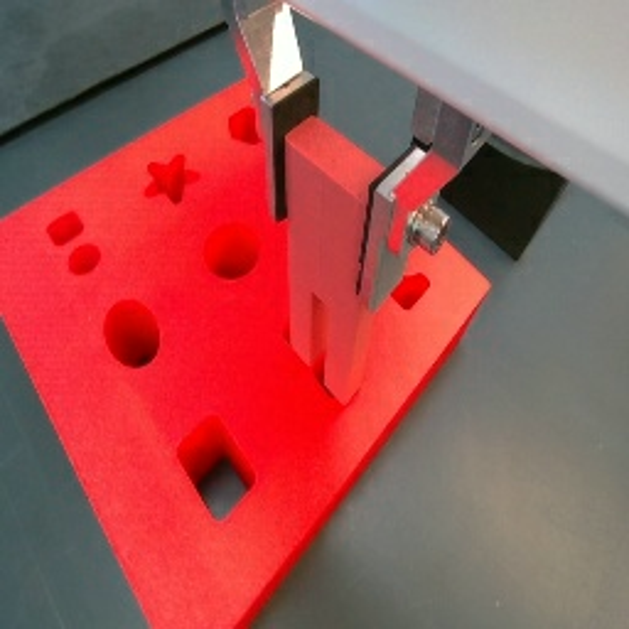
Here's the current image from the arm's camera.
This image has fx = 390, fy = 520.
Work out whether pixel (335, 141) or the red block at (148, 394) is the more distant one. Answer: the red block at (148, 394)
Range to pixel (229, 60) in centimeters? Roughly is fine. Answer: 41 cm
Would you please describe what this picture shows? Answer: A metal gripper holds a red, notched peg upright at a red board that has holes of various shapes, including round, square and star-shaped ones, on a dark grey surface.
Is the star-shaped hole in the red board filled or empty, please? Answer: The star-shaped hole is empty.
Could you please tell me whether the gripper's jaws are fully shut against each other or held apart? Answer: The jaws are held apart, with a red piece between them.
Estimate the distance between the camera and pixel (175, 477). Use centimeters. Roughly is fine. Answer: 18 cm
